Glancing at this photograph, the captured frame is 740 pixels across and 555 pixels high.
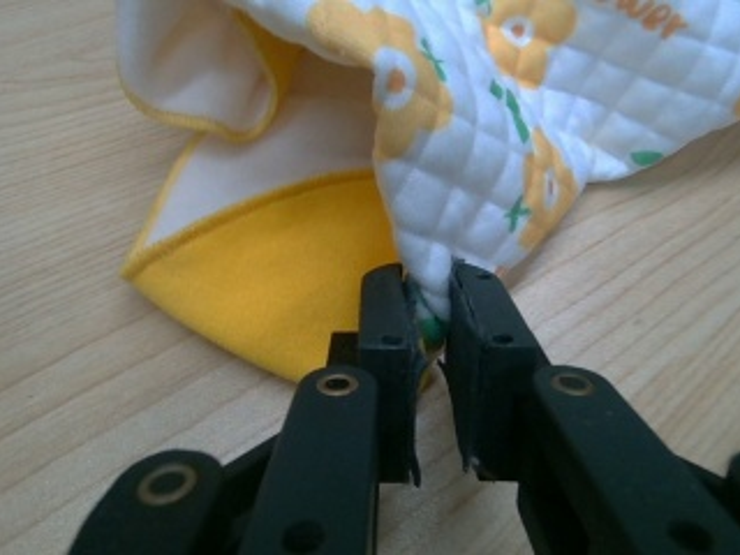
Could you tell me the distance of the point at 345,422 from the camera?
63mm

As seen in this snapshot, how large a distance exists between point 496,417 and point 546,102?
0.296 ft

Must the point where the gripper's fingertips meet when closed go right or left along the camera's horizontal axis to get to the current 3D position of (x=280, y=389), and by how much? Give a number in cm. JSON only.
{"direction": "left", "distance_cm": 2.9}

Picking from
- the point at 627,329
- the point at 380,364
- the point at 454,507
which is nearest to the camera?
the point at 380,364

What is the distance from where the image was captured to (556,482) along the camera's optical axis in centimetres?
6.7

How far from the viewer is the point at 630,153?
14.1 cm

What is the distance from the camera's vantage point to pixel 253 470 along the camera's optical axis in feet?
0.22

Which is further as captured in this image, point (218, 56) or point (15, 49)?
point (15, 49)

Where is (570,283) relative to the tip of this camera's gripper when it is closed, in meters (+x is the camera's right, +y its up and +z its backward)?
(0.041, 0.006, -0.016)

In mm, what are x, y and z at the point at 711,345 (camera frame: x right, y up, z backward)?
(84, -17, -122)

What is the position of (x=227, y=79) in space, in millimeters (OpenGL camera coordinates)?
(-32, 44, -112)

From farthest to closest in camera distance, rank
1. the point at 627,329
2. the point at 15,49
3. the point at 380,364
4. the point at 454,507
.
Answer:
the point at 15,49 → the point at 627,329 → the point at 454,507 → the point at 380,364

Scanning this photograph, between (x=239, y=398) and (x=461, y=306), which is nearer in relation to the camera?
(x=461, y=306)

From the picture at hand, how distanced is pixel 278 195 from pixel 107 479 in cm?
6.9

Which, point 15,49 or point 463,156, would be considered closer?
point 463,156

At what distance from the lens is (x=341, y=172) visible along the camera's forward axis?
0.382ft

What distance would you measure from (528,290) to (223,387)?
7.8cm

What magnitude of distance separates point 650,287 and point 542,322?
0.03 m

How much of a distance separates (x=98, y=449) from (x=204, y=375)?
0.084ft

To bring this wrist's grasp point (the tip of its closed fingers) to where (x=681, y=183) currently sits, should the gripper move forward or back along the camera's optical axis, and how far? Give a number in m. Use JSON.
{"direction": "forward", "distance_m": 0.035}

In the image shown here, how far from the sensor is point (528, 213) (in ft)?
0.33

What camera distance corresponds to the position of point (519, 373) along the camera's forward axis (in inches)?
2.87

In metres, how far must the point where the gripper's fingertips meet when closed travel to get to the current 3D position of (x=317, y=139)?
0.05

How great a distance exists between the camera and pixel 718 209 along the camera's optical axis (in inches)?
5.67

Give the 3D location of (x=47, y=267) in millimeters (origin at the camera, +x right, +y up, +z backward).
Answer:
(-81, 3, -127)

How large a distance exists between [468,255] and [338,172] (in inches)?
1.50

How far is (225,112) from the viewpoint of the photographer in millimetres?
116
